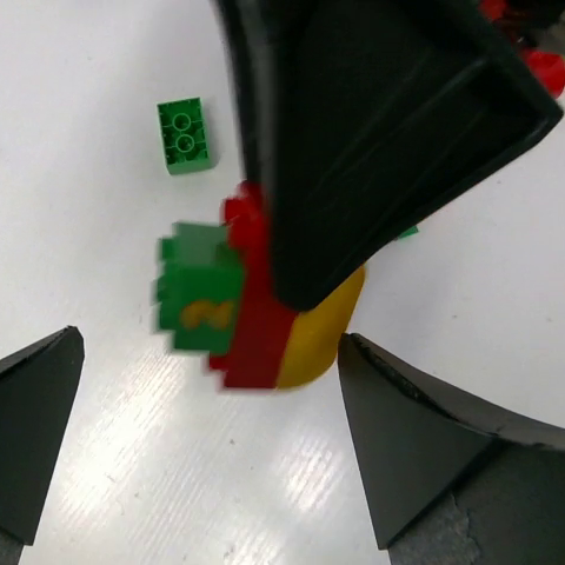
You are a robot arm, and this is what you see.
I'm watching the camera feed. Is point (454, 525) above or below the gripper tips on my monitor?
Below.
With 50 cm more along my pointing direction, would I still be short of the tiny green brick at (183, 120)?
no
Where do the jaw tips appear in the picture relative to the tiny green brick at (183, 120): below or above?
Below.
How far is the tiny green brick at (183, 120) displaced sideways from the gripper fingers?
2.9 cm to the left.
